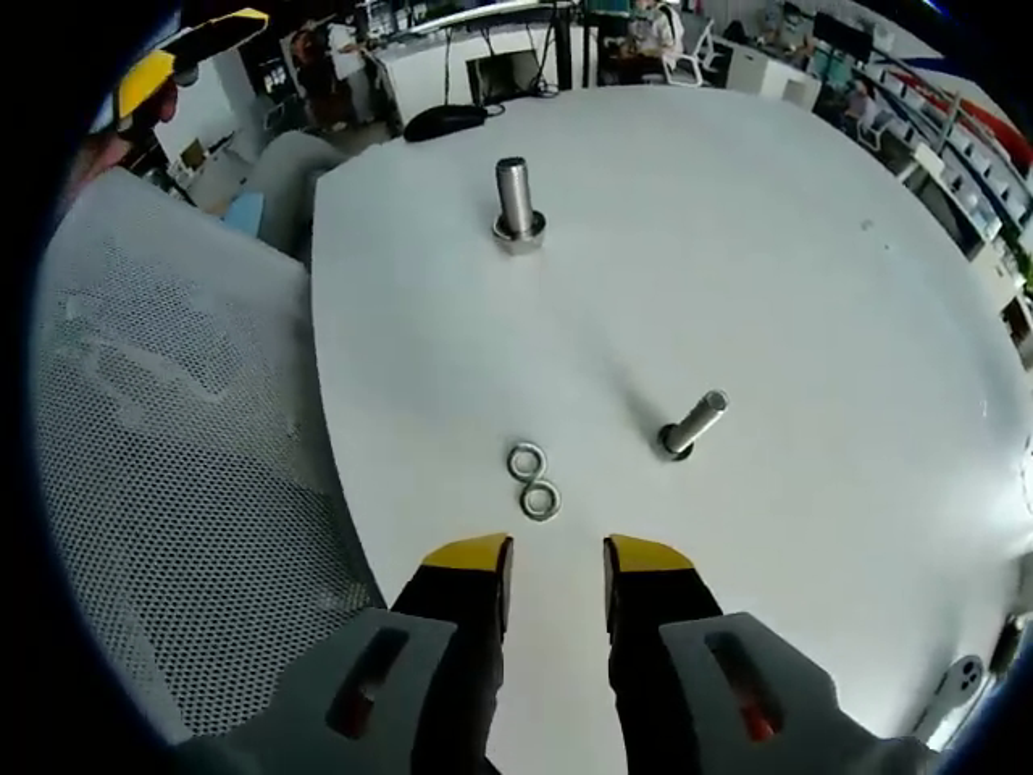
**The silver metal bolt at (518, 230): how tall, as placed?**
67 millimeters

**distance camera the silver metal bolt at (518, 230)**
206 millimeters

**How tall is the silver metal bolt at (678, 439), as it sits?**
62 millimeters

